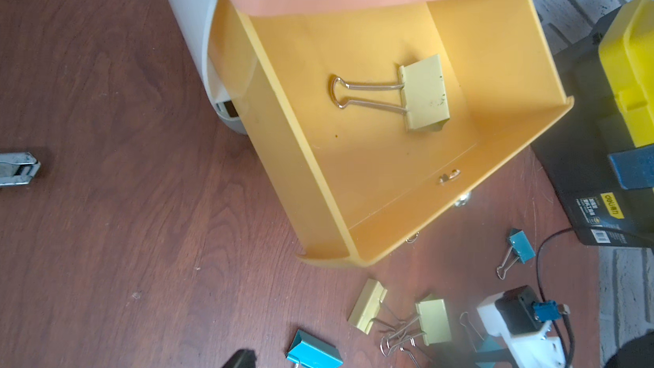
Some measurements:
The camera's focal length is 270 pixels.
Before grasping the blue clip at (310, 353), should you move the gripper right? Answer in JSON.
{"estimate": false}
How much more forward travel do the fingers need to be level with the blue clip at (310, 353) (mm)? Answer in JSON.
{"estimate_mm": 105}
